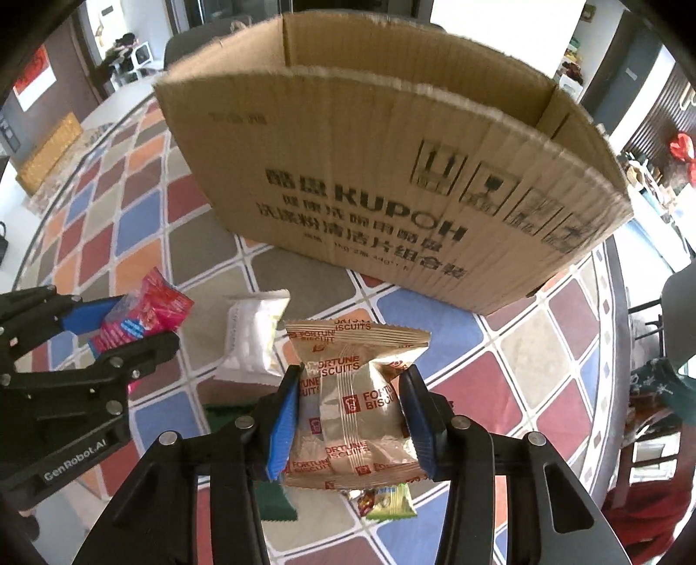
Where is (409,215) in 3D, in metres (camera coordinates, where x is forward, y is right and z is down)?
(0.118, 0.026, -0.039)

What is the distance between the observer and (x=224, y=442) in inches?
2.48

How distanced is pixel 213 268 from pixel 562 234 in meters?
0.23

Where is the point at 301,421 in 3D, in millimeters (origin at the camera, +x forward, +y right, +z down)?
(93, -19, 46)

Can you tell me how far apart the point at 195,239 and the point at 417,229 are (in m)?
0.19

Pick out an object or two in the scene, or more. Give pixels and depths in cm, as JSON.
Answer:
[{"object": "beige biscuit packet", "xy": [356, 405], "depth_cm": 9.2}, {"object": "cardboard box", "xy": [391, 174], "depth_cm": 9.9}]

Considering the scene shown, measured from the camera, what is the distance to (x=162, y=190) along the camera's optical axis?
0.23 m

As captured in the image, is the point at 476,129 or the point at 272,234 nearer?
the point at 476,129

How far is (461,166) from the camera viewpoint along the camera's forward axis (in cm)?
8.2

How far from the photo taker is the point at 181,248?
0.20m

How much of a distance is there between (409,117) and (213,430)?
20.0 centimetres

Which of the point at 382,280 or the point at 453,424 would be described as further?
the point at 382,280

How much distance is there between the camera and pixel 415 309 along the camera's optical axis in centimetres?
19.3

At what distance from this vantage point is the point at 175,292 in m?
0.12

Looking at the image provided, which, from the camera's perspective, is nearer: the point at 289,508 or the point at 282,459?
the point at 282,459

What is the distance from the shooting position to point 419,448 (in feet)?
0.25

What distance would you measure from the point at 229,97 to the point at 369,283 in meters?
0.15

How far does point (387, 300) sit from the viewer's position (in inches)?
7.66
